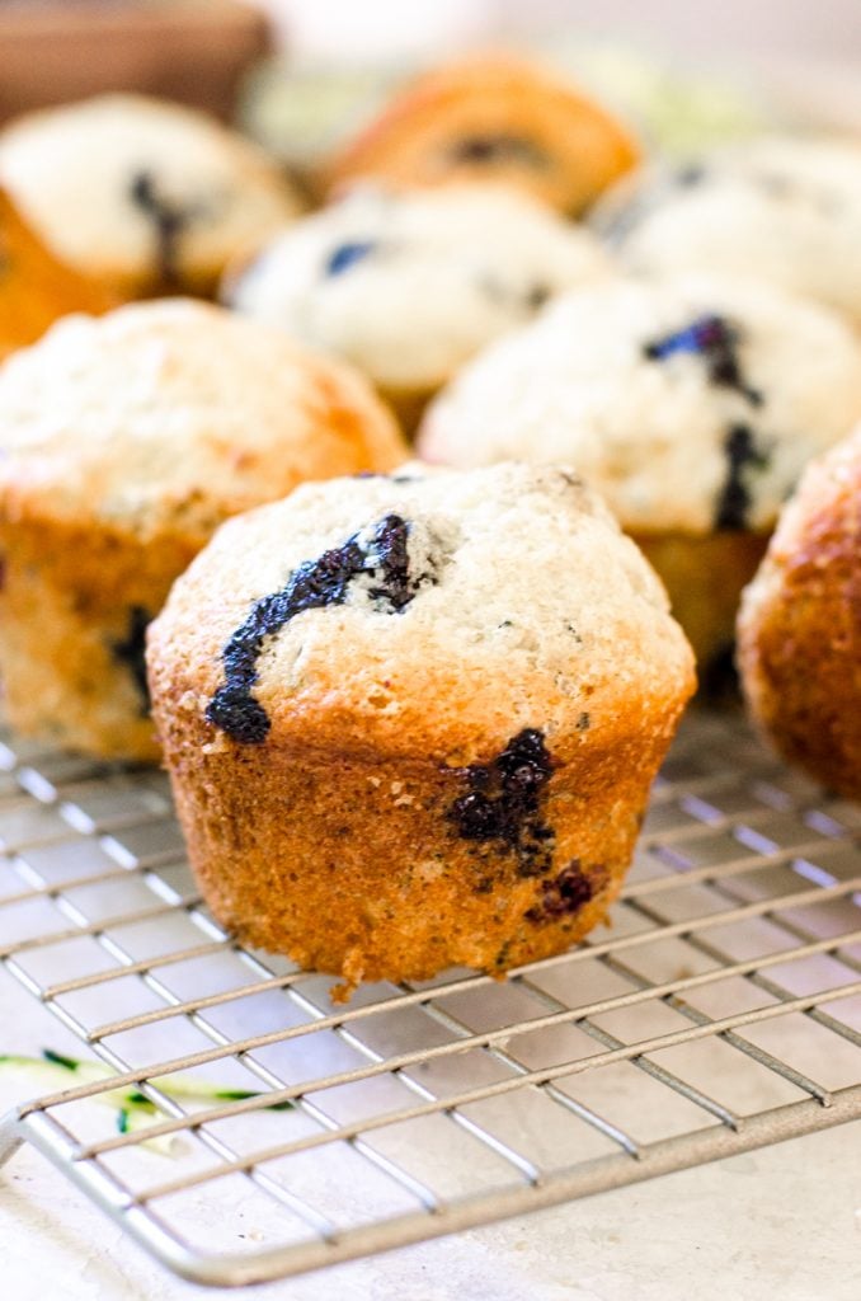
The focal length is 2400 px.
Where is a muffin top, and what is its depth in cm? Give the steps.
Location: (422, 619)
Opposite edges: (153, 628), (667, 607)
Apparent span = √((667 − 153)² + (628 − 607)²) = 514 px
Real span ≈ 6.6 cm
Depth = focal length × real span / apparent span = 2400 × 6.6 / 514 = 30.8 cm
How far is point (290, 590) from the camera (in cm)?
30.9
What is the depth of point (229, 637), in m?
0.31
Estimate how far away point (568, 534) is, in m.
0.32
